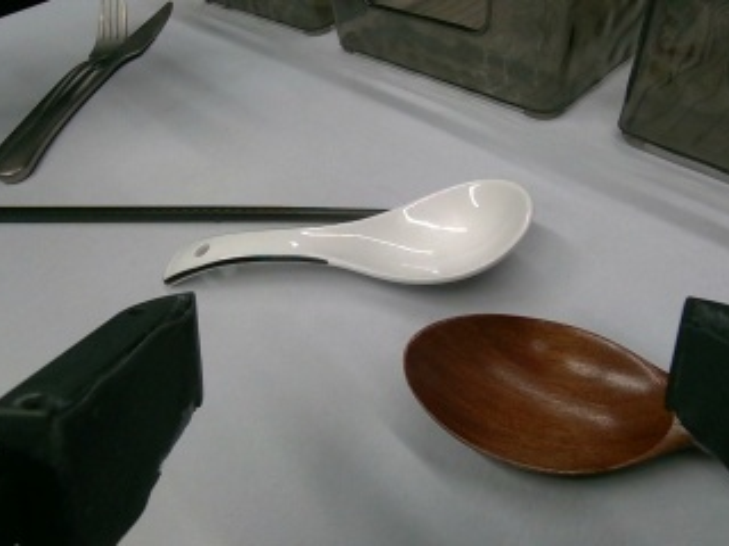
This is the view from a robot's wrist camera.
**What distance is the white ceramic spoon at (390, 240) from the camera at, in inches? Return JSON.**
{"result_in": 6.6}

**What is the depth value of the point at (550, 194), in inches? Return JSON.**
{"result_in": 7.2}

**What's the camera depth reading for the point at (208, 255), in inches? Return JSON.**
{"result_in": 7.0}

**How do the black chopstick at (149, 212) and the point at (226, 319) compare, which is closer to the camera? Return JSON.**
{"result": "point at (226, 319)"}

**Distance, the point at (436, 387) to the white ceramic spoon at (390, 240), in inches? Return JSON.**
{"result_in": 2.4}

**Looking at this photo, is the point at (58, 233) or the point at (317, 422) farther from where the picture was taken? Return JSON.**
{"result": "point at (58, 233)"}

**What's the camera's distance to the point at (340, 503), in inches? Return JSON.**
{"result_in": 4.9}

